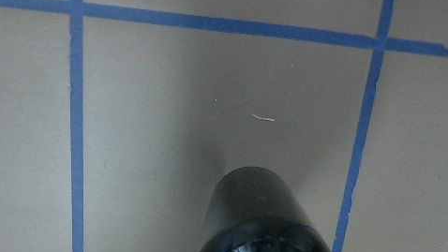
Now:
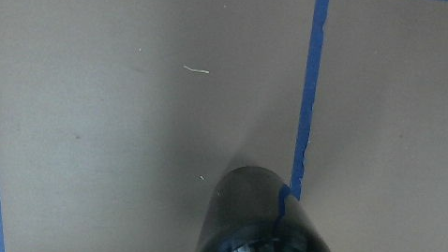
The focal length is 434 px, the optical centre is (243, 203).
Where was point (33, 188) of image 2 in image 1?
[113, 217]
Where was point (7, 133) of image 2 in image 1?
[94, 169]
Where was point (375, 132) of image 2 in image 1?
[416, 173]
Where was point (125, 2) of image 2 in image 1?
[205, 60]
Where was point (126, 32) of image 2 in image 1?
[205, 85]
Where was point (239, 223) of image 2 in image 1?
moved
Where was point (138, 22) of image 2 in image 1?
[216, 77]
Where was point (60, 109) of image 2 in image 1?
[142, 149]
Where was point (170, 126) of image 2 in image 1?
[237, 165]
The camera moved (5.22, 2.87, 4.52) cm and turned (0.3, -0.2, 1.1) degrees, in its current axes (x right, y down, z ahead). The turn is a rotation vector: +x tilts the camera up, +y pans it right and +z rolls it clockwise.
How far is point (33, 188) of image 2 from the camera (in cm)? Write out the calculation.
Same point in image 1: (113, 217)
Lens distortion: small
Without the rotation = (113, 217) rotated by (-0.3, 0.2, -1.1) degrees = (115, 222)
Parallax in x = 115 − 33 = 82 px
Pixels from centre = 115 − 243 = -128 px
Depth = (focal length × move right − pixels from centre × move ahead) ÷ parallax = (434 × 5.22 − (-128) × 4.52) ÷ 82 = (2265.48 − (-578.56)) ÷ 82 = 2844.04 ÷ 82 = 34.7 cm
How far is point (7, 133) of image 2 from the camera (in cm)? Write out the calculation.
Same point in image 1: (94, 169)
Lens distortion: small
Without the rotation = (94, 169) rotated by (-0.3, 0.2, -1.1) degrees = (95, 174)
Parallax in x = 95 − 7 = 88 px
Pixels from centre = 95 − 243 = -148 px
Depth = (focal length × move right − pixels from centre × move ahead) ÷ parallax = (434 × 5.22 − (-148) × 4.52) ÷ 88 = (2265.48 − (-668.96)) ÷ 88 = 2934.44 ÷ 88 = 33.3 cm
